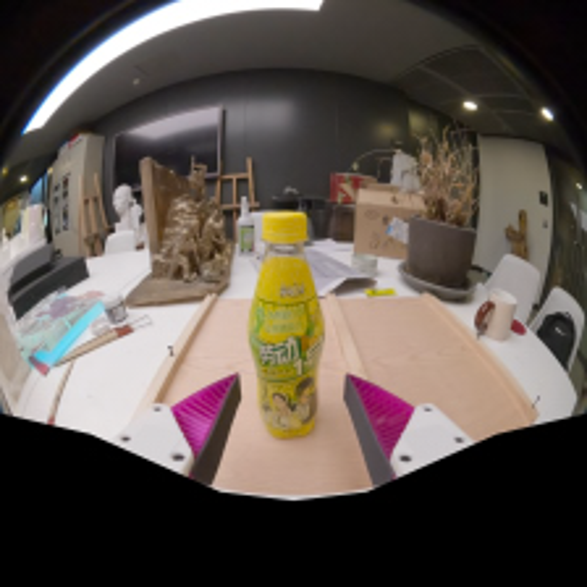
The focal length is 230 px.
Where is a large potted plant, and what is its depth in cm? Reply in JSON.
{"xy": [441, 245], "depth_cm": 49.8}
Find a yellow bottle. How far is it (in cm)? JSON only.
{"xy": [286, 323], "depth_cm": 15.7}
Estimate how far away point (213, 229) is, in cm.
64.3
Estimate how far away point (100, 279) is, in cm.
69.3
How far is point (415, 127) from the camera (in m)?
2.213
